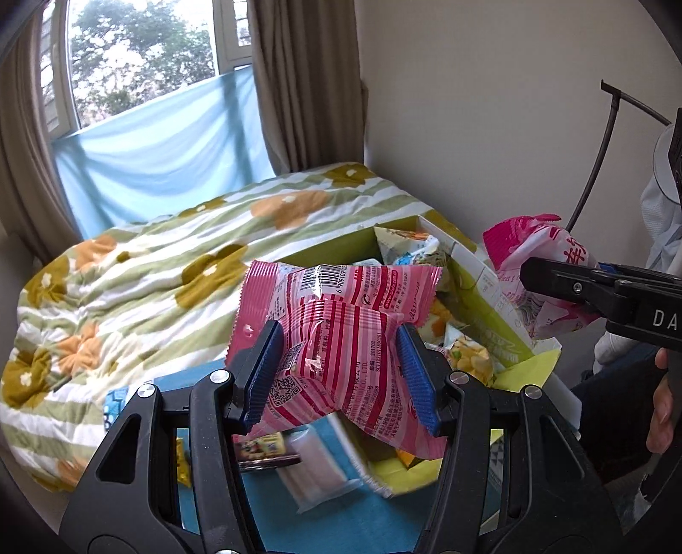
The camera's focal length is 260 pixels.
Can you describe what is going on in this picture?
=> A black gripper with blue pads holds a pink striped packet over a green box of snacks, with a flower-patterned bed and a window behind.
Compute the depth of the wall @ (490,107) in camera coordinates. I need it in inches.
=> Approximately 25.4 inches.
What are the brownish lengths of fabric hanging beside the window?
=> curtains
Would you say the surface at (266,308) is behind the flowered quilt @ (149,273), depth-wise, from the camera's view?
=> No.
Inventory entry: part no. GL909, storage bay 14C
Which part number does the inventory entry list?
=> GL909
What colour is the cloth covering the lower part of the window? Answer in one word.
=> Blue
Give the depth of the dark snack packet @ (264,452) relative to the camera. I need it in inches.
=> Approximately 8.1 inches.
